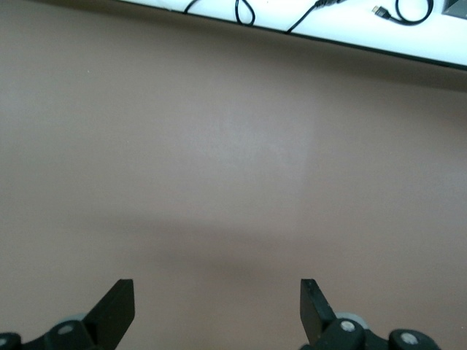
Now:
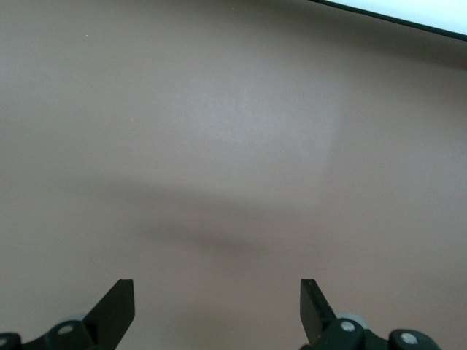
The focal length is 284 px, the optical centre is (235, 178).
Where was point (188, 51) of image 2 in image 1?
[177, 80]
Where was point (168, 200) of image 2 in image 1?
[162, 212]
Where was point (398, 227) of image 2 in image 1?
[375, 229]
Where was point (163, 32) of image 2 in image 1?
[154, 65]
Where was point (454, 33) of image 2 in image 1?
[408, 56]
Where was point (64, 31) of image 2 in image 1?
[69, 68]
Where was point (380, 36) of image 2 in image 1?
[344, 61]
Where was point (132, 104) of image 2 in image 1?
[128, 128]
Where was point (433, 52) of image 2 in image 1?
[391, 73]
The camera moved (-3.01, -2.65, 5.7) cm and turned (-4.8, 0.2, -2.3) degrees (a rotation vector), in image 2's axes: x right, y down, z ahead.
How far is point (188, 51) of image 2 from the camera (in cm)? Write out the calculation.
In image 1: (177, 80)
Lens distortion: small
Corrected for the turn = (177, 80) rotated by (4.8, -0.2, 2.3) degrees = (179, 50)
Disparity in x = 179 - 188 = -9 px, too small to triangulate
Depth by eye ~ 52.4 cm
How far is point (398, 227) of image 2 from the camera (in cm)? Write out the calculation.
In image 1: (375, 229)
Lens distortion: small
Corrected for the turn = (375, 229) rotated by (4.8, -0.2, 2.3) degrees = (370, 210)
Disparity in x = 370 - 398 = -28 px
Pixels from centre = 370 - 235 = 135 px
Depth = (focal length * move right - pixels from centre * move ahead) / disparity = (284 * (-3.01) - 135 * 5.7) / (-28) = (-854.84 - 769.5) / (-28) = -1624.34 / (-28) = 58.0 cm
